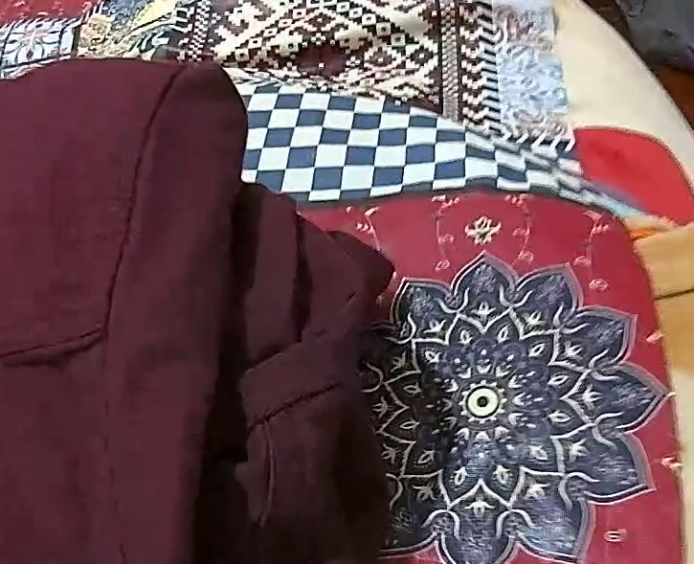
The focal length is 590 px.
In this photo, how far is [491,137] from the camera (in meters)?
0.311

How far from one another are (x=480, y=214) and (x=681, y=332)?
9.9 cm

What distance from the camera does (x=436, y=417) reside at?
196mm

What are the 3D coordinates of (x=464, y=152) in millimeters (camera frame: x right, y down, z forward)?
(58, -67, 292)

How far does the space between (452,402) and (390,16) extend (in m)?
0.316

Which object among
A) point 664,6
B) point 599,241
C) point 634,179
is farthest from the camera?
point 664,6

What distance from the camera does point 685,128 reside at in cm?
39.0

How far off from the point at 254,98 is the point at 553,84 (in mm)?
200

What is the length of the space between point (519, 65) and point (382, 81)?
3.82 inches

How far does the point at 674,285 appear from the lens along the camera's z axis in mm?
215

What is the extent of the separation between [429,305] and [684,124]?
0.313 metres

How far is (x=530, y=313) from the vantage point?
217mm

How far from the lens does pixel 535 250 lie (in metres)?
0.234

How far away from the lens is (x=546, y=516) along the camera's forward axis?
0.529 feet

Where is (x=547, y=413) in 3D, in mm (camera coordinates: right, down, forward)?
(68, 42, 189)

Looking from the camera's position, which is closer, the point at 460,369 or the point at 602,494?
the point at 602,494

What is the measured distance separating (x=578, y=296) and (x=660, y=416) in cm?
5.7

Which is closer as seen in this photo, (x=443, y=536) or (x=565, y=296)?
(x=443, y=536)

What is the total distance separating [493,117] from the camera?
362 millimetres

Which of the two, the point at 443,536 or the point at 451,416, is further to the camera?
the point at 451,416

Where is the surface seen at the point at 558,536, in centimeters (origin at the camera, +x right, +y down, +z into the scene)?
(6.4, 7.3, 15.6)

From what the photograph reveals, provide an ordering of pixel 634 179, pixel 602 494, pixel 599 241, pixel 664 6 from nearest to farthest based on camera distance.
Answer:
pixel 602 494 < pixel 599 241 < pixel 634 179 < pixel 664 6

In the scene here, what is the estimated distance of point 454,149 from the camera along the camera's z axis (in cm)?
29.5
